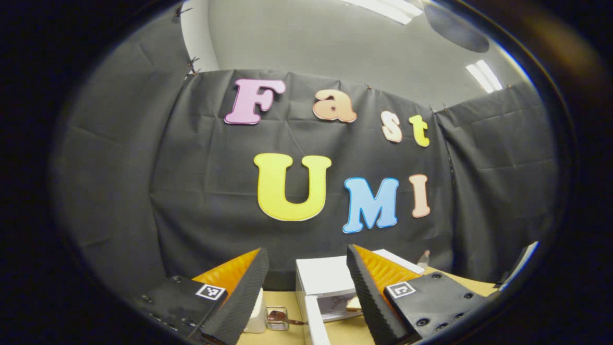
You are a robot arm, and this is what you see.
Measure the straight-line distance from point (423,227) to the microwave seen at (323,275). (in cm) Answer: 79.7 cm
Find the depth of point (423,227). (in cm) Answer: 83.8 cm
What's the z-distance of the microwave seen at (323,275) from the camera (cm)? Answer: 46.4 cm
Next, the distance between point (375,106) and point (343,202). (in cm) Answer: 73.7 cm
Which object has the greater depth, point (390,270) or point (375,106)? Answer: Point (375,106)
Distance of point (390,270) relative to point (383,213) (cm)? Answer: 81.1 cm
